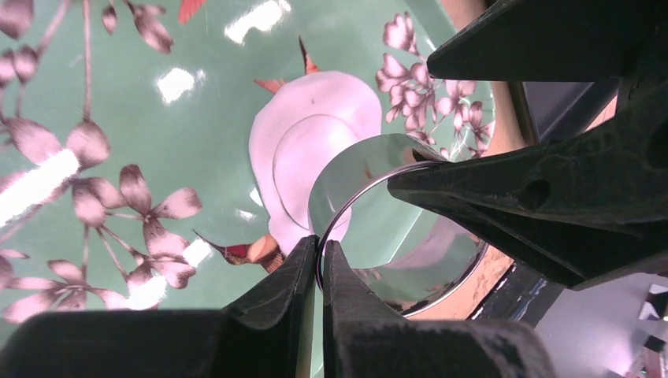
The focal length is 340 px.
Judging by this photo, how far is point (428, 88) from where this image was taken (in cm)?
26.9

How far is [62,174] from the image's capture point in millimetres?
162

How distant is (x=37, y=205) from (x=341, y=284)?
0.527 feet

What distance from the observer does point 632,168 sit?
0.06 meters

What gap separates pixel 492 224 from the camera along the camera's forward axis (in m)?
0.12

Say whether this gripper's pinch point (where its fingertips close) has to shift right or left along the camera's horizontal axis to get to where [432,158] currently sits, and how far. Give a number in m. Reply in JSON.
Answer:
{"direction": "right", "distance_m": 0.046}

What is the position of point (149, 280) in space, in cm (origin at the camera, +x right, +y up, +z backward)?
(-11.0, -5.1, -19.4)

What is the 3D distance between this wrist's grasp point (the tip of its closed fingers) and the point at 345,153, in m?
0.04

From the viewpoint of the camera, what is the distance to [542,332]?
17.60 inches

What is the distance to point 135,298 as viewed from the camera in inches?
7.55

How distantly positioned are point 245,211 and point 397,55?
0.509 feet

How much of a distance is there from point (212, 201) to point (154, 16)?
101mm

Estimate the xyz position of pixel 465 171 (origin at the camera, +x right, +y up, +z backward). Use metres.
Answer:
(0.041, 0.007, -0.108)

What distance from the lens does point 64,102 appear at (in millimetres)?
158

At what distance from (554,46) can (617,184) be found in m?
0.09

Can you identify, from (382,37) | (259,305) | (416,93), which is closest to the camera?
(259,305)

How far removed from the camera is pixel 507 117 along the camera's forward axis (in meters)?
0.33

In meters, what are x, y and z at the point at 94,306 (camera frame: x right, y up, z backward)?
(-0.133, -0.062, -0.182)

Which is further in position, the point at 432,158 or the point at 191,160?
the point at 191,160

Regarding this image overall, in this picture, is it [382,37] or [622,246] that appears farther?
[382,37]

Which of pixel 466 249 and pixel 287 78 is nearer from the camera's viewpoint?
pixel 466 249

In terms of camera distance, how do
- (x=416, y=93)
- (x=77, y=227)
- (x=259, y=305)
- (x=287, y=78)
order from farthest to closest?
(x=416, y=93), (x=287, y=78), (x=77, y=227), (x=259, y=305)

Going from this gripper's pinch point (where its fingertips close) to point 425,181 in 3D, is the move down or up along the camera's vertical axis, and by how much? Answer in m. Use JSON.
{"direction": "up", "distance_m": 0.028}

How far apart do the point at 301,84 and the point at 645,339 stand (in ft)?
2.97

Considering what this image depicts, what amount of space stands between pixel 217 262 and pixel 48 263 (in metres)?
0.08

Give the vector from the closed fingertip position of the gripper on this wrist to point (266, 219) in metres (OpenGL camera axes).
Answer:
(-0.040, 0.006, -0.073)

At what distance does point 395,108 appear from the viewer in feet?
0.84
